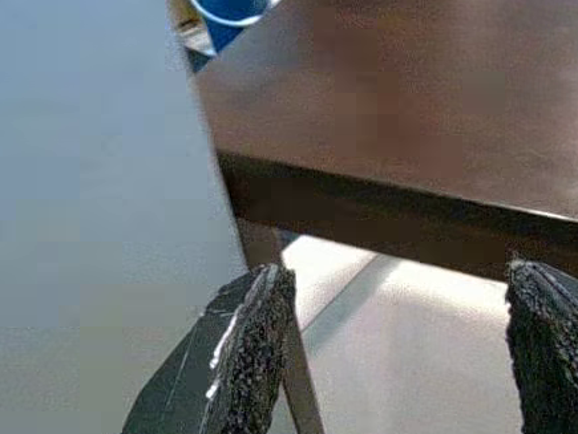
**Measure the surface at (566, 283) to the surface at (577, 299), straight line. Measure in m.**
0.007 m

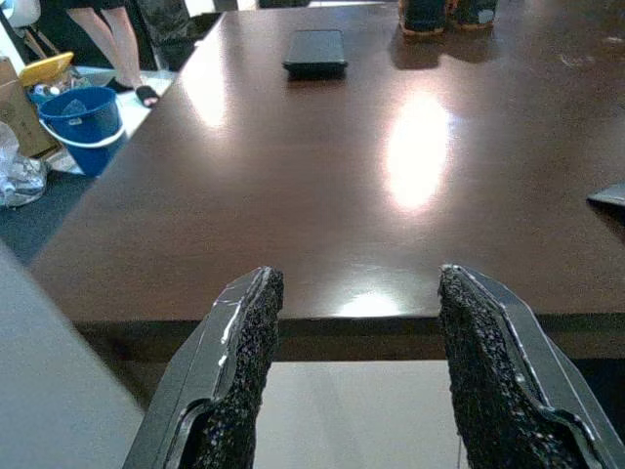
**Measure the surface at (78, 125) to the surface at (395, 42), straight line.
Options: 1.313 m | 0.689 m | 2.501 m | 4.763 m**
1.313 m

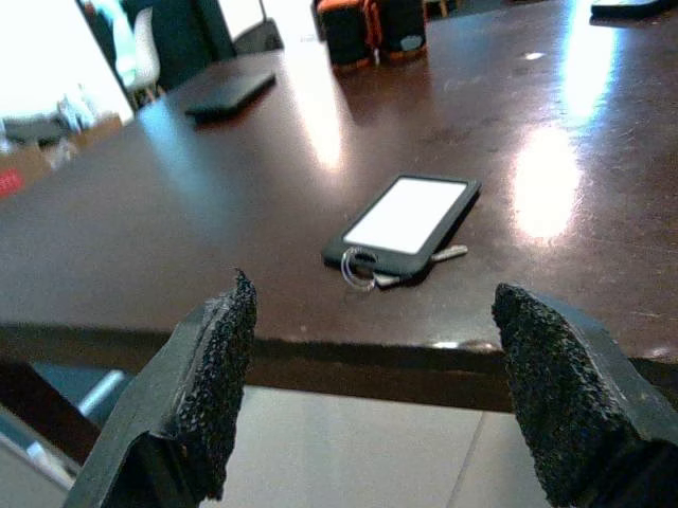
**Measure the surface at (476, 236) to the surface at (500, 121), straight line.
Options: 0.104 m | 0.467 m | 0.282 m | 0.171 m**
0.171 m

